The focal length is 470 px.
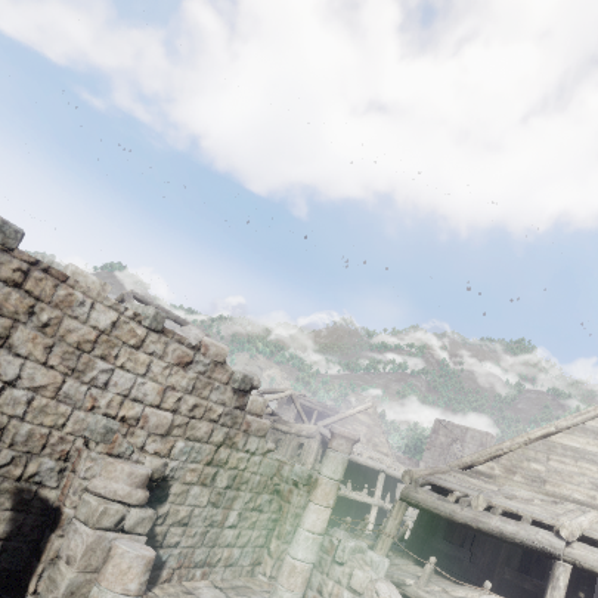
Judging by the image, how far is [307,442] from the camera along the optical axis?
28.8 metres

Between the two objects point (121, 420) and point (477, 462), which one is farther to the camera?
point (477, 462)

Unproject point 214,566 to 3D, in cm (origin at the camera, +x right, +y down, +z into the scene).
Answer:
(-181, 589, 996)

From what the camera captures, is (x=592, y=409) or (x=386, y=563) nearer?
(x=386, y=563)

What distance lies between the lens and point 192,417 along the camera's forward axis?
936cm

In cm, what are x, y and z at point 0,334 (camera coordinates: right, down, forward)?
(-405, 59, 720)

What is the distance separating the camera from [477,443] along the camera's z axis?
41601mm

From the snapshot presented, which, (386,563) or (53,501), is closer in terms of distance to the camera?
(53,501)

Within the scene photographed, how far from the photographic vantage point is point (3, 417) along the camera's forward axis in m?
7.19

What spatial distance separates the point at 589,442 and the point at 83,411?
12613 millimetres

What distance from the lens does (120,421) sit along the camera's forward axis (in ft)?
27.5

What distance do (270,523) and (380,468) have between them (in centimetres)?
1944

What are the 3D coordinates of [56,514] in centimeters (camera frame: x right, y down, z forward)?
(-368, 340, 751)

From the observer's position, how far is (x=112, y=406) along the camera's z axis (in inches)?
327

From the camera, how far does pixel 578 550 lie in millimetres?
9206

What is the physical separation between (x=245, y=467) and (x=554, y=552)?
7263mm

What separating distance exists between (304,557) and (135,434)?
12.2 feet

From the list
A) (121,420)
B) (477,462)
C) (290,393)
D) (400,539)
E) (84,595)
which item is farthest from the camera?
(290,393)

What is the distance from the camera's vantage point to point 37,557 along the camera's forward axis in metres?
7.32

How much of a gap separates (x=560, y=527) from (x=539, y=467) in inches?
135

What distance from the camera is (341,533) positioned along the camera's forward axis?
1067 cm

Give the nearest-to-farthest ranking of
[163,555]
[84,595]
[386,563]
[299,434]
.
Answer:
[84,595], [163,555], [386,563], [299,434]

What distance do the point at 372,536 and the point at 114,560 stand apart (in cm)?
1293
